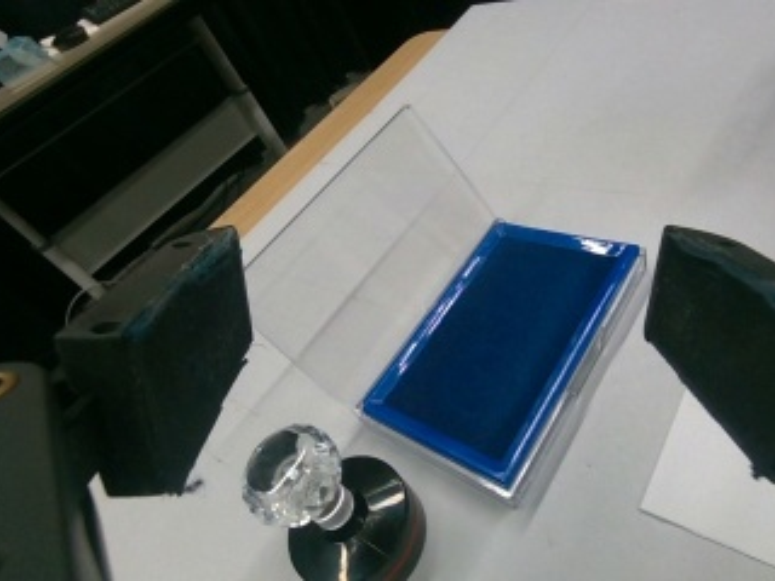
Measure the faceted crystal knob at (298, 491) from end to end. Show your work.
Physical size ≈ 3.1 cm
Opposite edges: (296, 527), (302, 428)
Apparent size = √((302 - 296)² + (527 - 428)²) = 99 px
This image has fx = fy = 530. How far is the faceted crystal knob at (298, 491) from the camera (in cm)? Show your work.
Distance from the camera = focal length × physical size / apparent size = 530 × 3.1 / 99 = 16.6 cm
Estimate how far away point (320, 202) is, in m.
0.245
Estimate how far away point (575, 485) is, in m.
0.206
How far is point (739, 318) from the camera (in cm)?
8.1
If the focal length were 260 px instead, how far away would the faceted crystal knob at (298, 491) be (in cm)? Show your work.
Distance from the camera = focal length × physical size / apparent size = 260 × 3.1 / 99 = 8.1 cm
